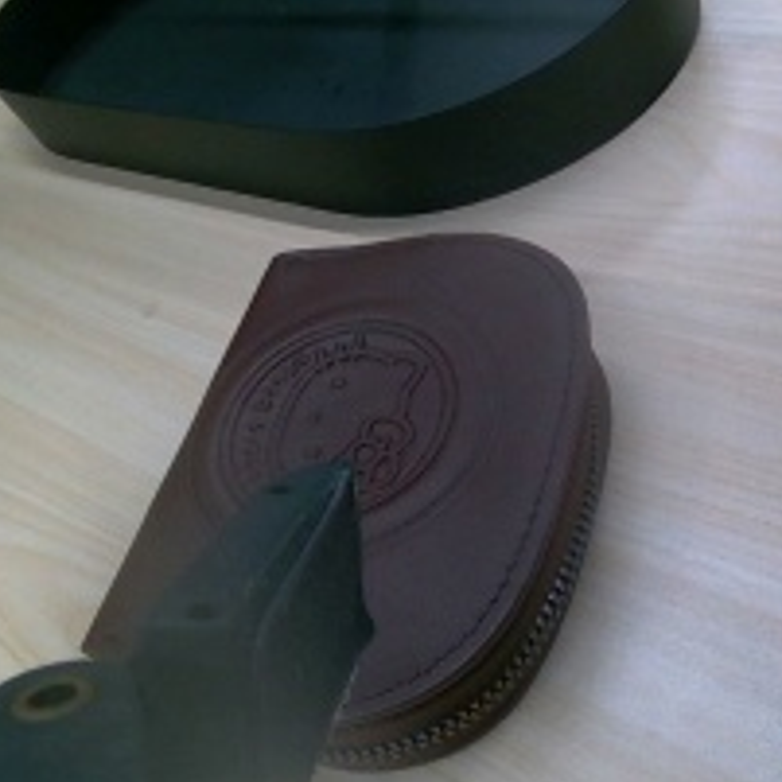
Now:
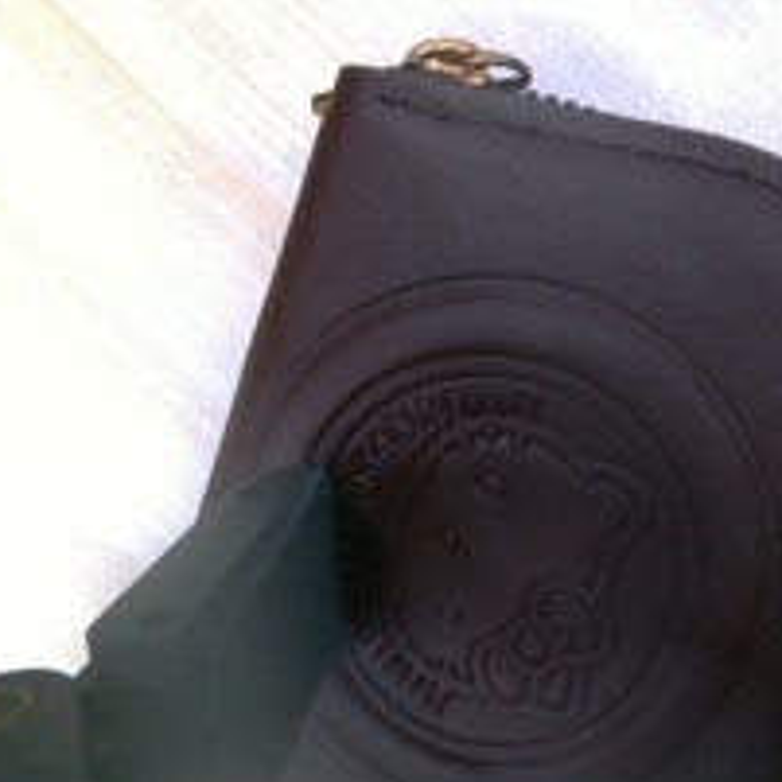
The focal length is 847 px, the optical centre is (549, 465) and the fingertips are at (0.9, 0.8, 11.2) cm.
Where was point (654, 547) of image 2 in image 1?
[429, 380]
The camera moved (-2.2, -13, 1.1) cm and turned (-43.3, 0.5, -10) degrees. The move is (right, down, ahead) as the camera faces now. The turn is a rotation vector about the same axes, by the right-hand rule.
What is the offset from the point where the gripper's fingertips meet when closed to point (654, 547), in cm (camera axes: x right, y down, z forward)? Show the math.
In image 1: (429, 380)
Lens distortion: small
With the camera's turn undone = (429, 380) rotated by (43.3, -0.5, 10) degrees = (460, -547)
Shift in y = -547 - 547 = -1094 px
Pixels from centre = -547 - 465 = -1012 px
Depth = (focal length * move down - pixels from centre * move ahead) / shift = (847 * (-13) - (-1012) * 1.1) / (-1094) = (-11011 - (-1113.2)) / (-1094) = -9897.8 / (-1094) = 9.0 cm
Right of the camera = (x - centre x) * depth / focal length = (654 - 549) * 9.0 / 847 = 1.1 cm
Down from the camera = (y - centre y) * depth / focal length = (547 - 465) * 9.0 / 847 = 0.9 cm
Offset = (right, down, depth) - fingertips = (1.1, 0.9, 9.0) - (0.9, 0.8, 11.2) = (0.2, 0.1, -2.2) cm
Would the fingertips close on that exact spot? yes
